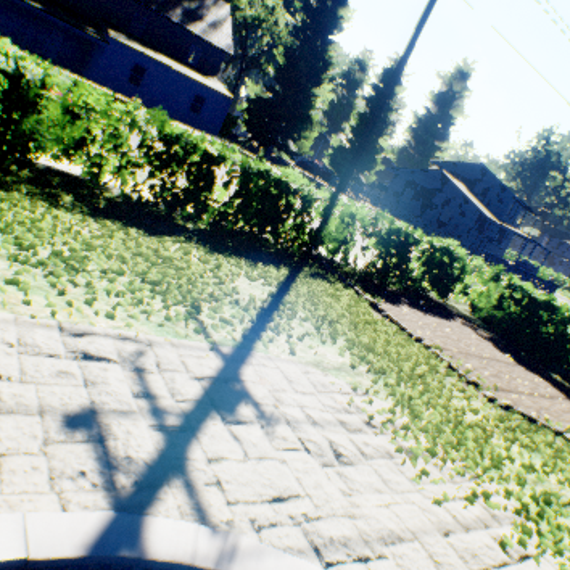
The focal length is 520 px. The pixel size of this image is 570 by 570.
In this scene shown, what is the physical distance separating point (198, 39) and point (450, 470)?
4529cm

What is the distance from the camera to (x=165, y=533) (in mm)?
3303

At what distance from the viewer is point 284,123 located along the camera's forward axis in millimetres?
39825

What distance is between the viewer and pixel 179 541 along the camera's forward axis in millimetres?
3293

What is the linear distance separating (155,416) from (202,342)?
1.73m

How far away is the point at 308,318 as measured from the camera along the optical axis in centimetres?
855

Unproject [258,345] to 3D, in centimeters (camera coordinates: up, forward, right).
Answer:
(-76, 671, -32)

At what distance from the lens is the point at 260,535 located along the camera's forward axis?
12.1ft

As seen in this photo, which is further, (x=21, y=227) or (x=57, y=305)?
(x=21, y=227)

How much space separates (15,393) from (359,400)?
3911 mm

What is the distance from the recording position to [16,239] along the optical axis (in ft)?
21.2

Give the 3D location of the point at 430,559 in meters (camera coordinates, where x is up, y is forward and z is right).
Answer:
(-2.21, 4.22, 1.19)

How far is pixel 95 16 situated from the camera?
39631 mm

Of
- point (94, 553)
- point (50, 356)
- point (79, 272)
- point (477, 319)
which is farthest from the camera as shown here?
point (477, 319)

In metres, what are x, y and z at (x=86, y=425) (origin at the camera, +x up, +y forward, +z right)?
(-1.02, 3.96, -1.44)

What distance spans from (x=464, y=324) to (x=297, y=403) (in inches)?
403

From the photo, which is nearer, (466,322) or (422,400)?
(422,400)

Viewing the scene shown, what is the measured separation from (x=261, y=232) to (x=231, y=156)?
70.5 inches

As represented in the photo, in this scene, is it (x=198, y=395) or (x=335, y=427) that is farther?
(x=335, y=427)

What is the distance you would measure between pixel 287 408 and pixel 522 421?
16.7 feet

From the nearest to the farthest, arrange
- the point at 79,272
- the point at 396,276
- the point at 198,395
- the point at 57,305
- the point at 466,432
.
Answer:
the point at 198,395 → the point at 57,305 → the point at 79,272 → the point at 466,432 → the point at 396,276

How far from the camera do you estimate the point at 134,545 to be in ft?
10.3

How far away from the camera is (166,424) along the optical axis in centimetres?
438
